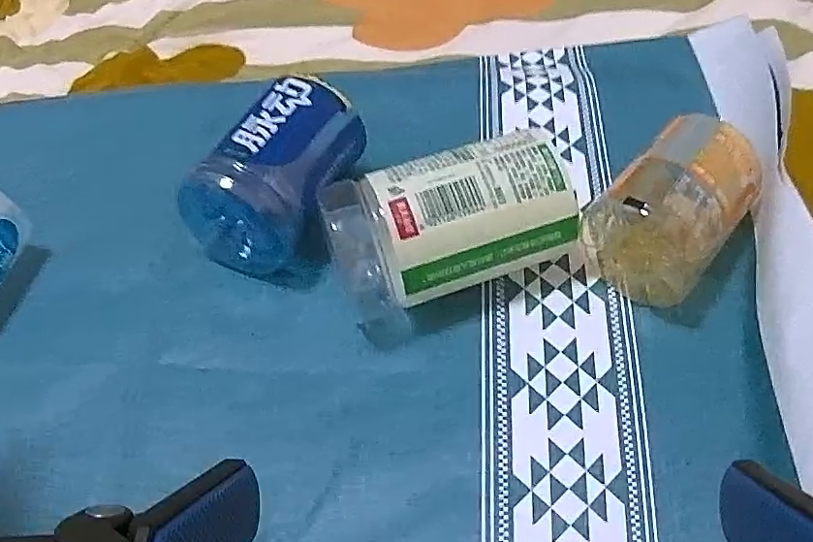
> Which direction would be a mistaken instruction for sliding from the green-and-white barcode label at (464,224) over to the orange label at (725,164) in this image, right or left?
left
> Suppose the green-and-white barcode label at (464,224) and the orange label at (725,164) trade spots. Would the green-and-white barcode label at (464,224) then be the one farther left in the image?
no
